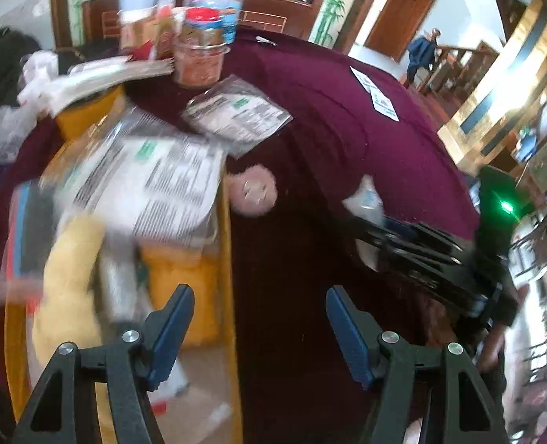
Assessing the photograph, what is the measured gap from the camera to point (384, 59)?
3.311 m

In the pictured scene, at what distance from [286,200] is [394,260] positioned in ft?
0.483

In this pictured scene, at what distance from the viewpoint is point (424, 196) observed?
37.3cm

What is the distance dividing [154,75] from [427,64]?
3.385 meters

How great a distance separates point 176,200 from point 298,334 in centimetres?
16.2

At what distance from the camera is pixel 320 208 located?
0.936ft

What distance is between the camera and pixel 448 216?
0.375 meters

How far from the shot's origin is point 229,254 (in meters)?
0.183

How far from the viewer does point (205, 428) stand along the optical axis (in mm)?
122

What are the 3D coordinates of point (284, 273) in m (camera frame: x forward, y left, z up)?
(0.234, -0.011, -0.051)

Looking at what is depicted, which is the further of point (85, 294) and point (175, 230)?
point (175, 230)

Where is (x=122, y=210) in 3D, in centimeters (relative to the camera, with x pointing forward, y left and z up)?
(15.2, 11.0, 0.9)

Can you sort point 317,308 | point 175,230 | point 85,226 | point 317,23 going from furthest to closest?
point 317,23
point 317,308
point 175,230
point 85,226

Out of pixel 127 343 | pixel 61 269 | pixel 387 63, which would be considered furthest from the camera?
pixel 387 63

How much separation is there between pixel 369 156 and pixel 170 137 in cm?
30.8

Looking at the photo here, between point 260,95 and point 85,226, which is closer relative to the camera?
point 85,226

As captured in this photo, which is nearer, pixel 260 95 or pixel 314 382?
pixel 314 382

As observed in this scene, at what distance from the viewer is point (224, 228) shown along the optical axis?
0.197 m

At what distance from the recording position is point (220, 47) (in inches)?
11.57

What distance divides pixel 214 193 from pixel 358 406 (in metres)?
0.259

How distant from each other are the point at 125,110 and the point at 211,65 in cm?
19.1

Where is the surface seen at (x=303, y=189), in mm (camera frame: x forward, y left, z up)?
(292, -37, 40)

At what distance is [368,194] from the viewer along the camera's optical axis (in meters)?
0.221
